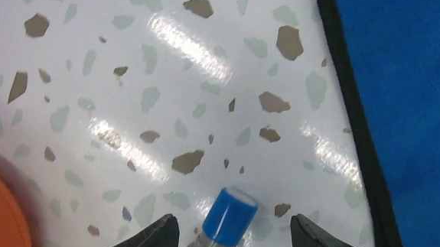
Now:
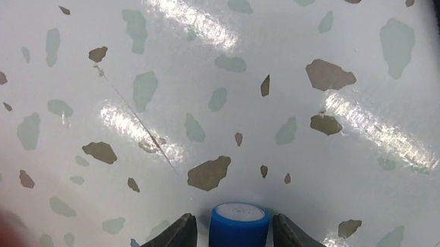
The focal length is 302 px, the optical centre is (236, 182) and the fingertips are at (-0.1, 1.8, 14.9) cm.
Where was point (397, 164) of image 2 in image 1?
[315, 166]
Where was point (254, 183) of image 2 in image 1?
[218, 171]
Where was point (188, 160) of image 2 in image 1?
[174, 150]
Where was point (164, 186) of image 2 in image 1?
[154, 168]
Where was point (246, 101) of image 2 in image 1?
[218, 114]
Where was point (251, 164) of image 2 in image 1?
[218, 157]
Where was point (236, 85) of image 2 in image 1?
[213, 102]
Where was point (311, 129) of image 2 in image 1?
[259, 137]
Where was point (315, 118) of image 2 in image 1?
[263, 130]
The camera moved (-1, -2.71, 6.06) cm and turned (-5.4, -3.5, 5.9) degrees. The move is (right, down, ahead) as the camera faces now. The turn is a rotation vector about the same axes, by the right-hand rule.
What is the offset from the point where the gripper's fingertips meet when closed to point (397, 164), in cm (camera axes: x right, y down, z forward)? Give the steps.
Match in image 1: (315, 166)
Lens distortion: small
Corrected for the turn = (315, 166) rotated by (5.4, 3.5, -5.9) degrees = (332, 127)
Parallax in x = 332 − 397 = -65 px
Pixels from centre = 332 − 236 = 96 px
Depth = (focal length × move right − pixels from centre × move ahead) / parallax = (302 × (-1) − 96 × 6.06) / (-65) = (-302 − 581.76) / (-65) = -883.76 / (-65) = 13.6 cm
Right of the camera = (x − centre x) × depth / focal length = (397 − 236) × 13.6 / 302 = 7.3 cm
Down from the camera = (y − centre y) × depth / focal length = (164 − 182) × 13.6 / 302 = -0.8 cm
Offset = (right, down, depth) − fingertips = (7.3, -0.8, 13.6) − (-0.1, 1.8, 14.9) = (7.4, -2.6, -1.3) cm
If I closed now, would that point be between the fingertips? no
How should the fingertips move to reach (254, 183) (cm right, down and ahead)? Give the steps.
Match in image 1: (218, 171)
Lens distortion: small
Corrected for the turn = (218, 171) rotated by (5.4, 3.5, -5.9) degrees = (234, 143)
Parallax in y = 143 − 183 = -40 px
Pixels from centre = 143 − 182 = -39 px
Depth = (focal length × move down − pixels from centre × move ahead) / parallax = (302 × (-2.71) − (-39) × 6.06) / (-40) = (-818.42 − (-236.34)) / (-40) = -582.08 / (-40) = 14.6 cm
Right of the camera = (x − centre x) × depth / focal length = (254 − 236) × 14.6 / 302 = 0.9 cm
Down from the camera = (y − centre y) × depth / focal length = (183 − 182) × 14.6 / 302 = 0.0 cm
Offset = (right, down, depth) − fingertips = (0.9, 0.0, 14.6) − (-0.1, 1.8, 14.9) = (1.0, -1.8, -0.3) cm
If I closed now, would that point be between the fingertips? maybe
